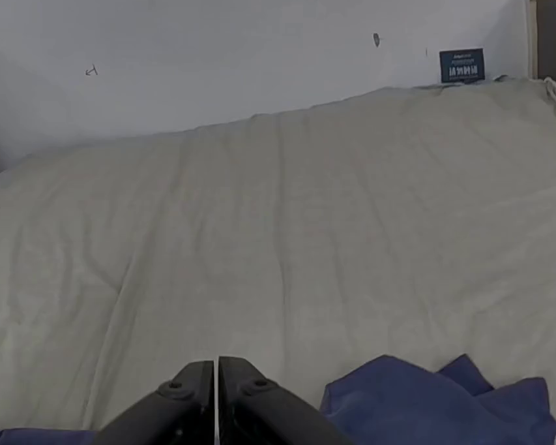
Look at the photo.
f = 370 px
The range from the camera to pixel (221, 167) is 79.0 cm.
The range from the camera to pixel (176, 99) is 119.4 cm.
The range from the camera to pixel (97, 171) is 90.2 cm.
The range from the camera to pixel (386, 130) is 83.1 cm.
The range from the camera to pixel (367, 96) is 111.4 cm.
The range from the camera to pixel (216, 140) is 95.7 cm.
